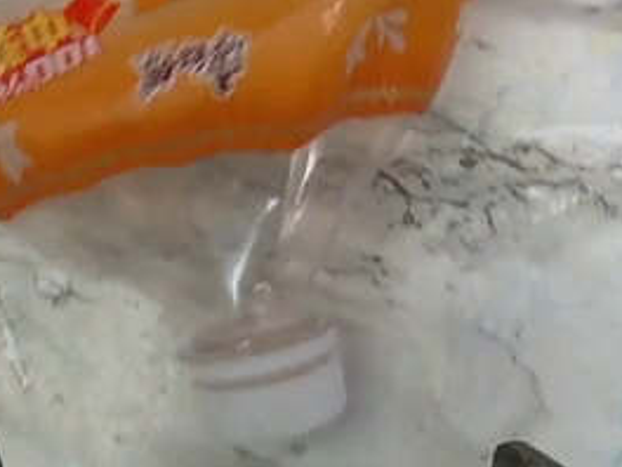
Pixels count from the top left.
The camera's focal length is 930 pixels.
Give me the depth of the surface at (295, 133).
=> 5.8 inches
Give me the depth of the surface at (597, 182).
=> 7.5 inches
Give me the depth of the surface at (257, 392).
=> 7.3 inches
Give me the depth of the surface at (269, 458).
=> 7.8 inches
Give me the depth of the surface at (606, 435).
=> 7.6 inches
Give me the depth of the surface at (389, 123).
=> 7.7 inches
